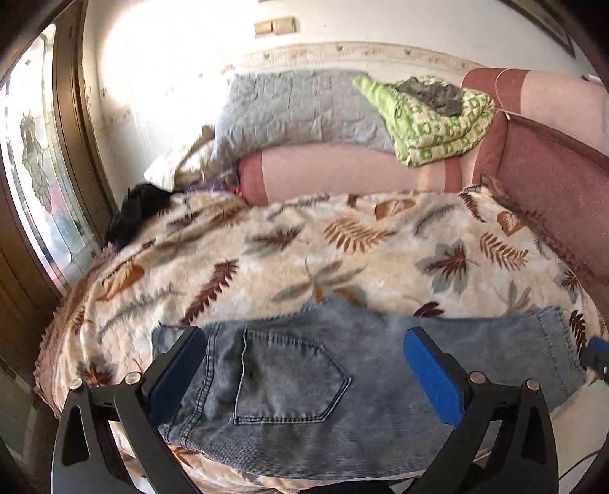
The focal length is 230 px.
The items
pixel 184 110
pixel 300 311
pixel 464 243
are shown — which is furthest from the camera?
pixel 184 110

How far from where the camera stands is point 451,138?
540 mm

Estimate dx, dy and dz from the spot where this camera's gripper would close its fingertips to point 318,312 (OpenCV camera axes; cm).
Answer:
(2.1, 3.8, 19.3)

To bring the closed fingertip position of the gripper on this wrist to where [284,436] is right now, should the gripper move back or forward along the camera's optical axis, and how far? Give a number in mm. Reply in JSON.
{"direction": "forward", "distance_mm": 60}

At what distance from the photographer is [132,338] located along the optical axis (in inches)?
12.65

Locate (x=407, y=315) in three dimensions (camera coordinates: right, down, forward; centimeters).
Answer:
(14.8, 7.7, 30.5)

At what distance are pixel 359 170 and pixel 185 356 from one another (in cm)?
72.4

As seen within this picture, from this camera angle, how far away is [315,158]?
687mm

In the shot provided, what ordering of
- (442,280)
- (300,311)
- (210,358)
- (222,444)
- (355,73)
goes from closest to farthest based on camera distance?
1. (222,444)
2. (210,358)
3. (300,311)
4. (442,280)
5. (355,73)

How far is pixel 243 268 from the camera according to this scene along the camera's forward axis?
0.462m

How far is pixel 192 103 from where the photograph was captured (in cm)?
78.2

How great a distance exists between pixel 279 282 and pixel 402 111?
23.36 inches

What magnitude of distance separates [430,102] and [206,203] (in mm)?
813

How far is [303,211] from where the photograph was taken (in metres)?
0.638

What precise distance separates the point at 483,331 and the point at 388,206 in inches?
17.67

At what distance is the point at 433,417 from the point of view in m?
0.191

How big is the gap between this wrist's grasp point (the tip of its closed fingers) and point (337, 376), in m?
0.158

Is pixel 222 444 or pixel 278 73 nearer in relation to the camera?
pixel 222 444

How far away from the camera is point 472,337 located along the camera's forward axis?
25.4 cm

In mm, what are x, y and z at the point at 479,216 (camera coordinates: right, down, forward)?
(504, -128, 522)

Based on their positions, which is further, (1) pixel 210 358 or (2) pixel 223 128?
(2) pixel 223 128

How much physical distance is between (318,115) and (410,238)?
0.454 metres

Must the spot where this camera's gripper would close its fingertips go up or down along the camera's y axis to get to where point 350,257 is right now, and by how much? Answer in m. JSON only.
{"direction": "up", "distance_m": 0.044}

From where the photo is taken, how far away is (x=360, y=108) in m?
0.594

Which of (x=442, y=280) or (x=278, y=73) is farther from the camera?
(x=278, y=73)

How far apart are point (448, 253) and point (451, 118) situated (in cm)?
46.3

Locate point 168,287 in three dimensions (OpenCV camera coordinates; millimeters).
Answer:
(-281, 54, 425)
